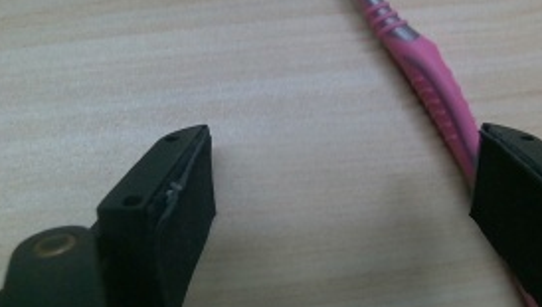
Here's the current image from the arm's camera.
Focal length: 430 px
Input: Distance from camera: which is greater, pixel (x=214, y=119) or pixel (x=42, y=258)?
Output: Pixel (x=214, y=119).
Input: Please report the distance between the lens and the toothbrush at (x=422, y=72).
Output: 11.4 cm.
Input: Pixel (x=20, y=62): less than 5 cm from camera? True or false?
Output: False.
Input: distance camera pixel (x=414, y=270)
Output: 11.6 cm.
